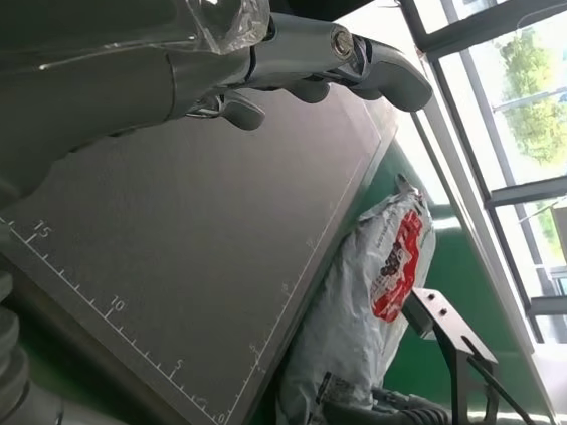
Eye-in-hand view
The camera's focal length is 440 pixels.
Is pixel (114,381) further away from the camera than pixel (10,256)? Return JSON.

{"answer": true}

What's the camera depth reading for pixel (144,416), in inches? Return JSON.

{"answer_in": 8.8}

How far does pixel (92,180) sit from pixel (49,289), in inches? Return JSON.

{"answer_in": 2.2}

